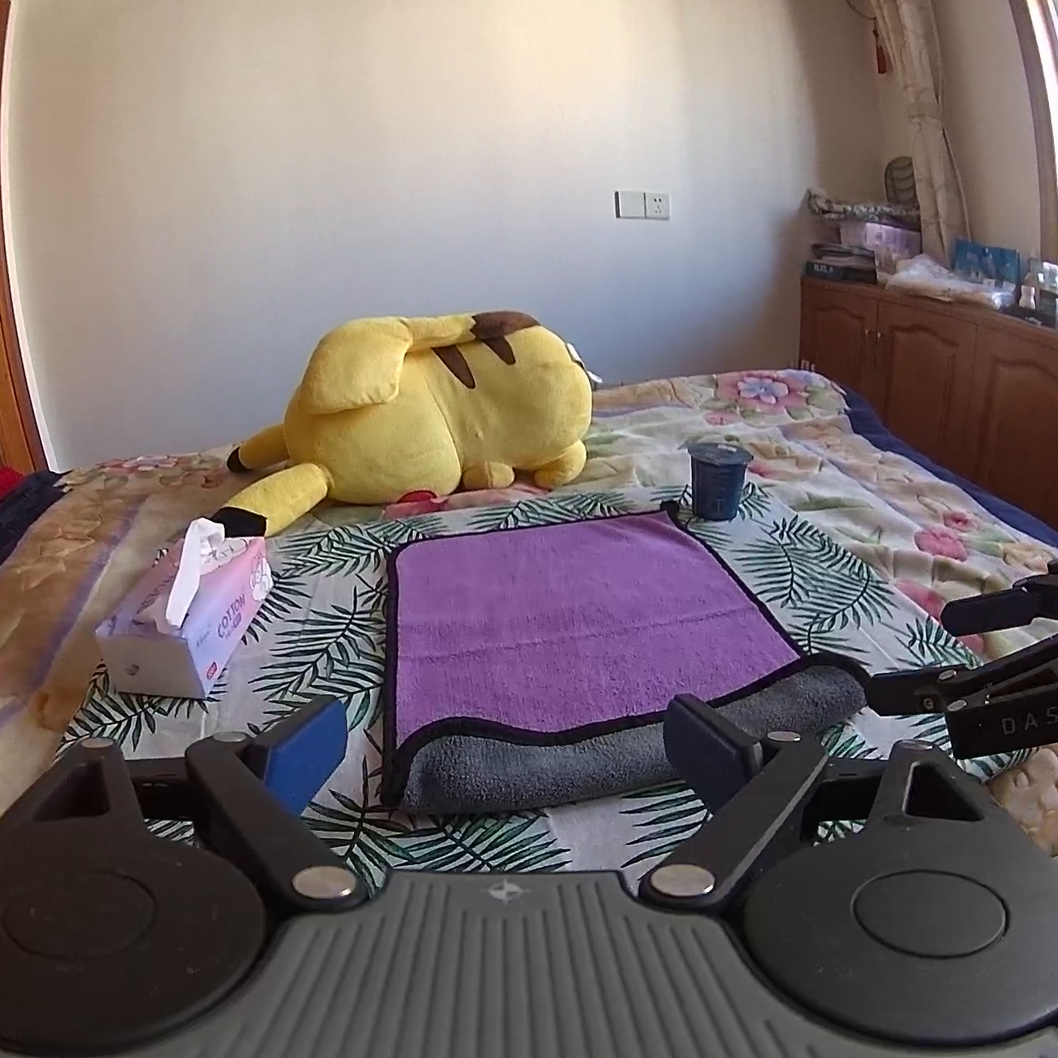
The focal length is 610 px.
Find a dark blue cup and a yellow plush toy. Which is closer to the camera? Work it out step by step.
Dark blue cup: at (719, 481), depth ≈ 57.6 cm
Yellow plush toy: at (438, 416), depth ≈ 70.1 cm
Comparison: 57.6 < 70.1
Closer: dark blue cup
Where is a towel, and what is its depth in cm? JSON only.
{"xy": [576, 627], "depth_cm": 43.8}
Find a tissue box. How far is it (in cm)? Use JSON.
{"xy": [190, 627], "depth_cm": 36.8}
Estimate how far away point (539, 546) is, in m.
0.555
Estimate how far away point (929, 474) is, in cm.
73.8
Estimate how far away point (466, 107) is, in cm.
132.3
